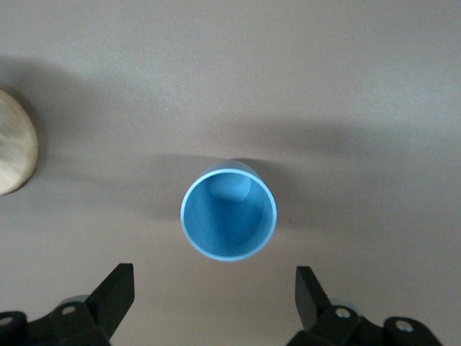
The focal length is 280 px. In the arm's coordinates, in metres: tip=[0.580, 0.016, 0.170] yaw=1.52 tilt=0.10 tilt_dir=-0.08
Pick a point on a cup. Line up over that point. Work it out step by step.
Cup: pixel (227, 208)
Spot straight below the gripper: (224, 201)
Offset right in the picture ≈ 0.004 m
Offset up in the picture ≈ -0.008 m
Picture right, in the arm's axes = (cos(yaw), sin(yaw)) = (cos(1.52), sin(1.52)) = (0.051, 0.999)
Picture up, in the arm's axes = (-sin(yaw), cos(yaw)) = (-0.999, 0.051)
Move = offset right × picture right + offset up × picture up = 0.004 × (0.051, 0.999) + (-0.008) × (-0.999, 0.051) = (0.008, 0.004) m
New position = tip + move = (0.580, 0.016) + (0.008, 0.004) = (0.588, 0.020) m
Length of the move = √(0.008² + 0.004²) = 0.009 m
Lined up before the move (within 0.02 m)? 0.009 < 0.02, so yes
